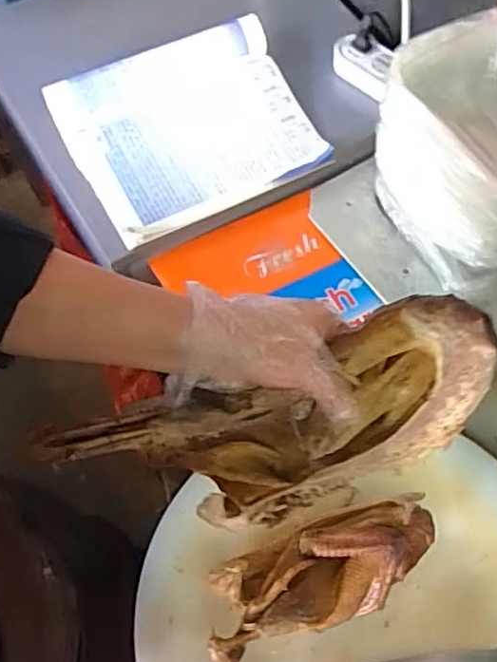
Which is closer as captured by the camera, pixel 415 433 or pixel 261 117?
pixel 415 433

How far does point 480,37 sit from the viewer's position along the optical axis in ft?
2.337

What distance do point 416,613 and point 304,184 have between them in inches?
21.70

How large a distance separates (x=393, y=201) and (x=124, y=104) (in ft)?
1.185

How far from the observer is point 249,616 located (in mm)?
571

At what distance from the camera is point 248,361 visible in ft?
1.256

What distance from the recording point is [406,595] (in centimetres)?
62.7

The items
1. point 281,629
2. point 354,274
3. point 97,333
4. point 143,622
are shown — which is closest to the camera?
point 97,333

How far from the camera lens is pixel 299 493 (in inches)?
17.37

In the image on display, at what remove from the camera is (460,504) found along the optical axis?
0.663 metres

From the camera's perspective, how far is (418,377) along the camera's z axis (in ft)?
1.319

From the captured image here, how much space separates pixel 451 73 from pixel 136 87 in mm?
389

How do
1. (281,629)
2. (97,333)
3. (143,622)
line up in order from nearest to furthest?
(97,333) < (281,629) < (143,622)

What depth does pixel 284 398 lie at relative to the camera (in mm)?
425

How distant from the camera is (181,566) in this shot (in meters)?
0.643

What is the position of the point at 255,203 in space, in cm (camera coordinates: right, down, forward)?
(1.1, -15.8, 81.2)

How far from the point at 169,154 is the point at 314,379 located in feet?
1.725

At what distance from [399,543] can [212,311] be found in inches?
13.33

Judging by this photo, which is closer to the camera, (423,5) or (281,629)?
(281,629)

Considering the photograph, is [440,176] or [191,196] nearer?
[440,176]

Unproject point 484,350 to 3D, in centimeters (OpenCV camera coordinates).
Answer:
(14.8, 1.3, 37.4)

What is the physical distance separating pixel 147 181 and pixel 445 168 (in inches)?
14.62

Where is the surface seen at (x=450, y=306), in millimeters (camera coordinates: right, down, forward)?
(125, -14, 372)
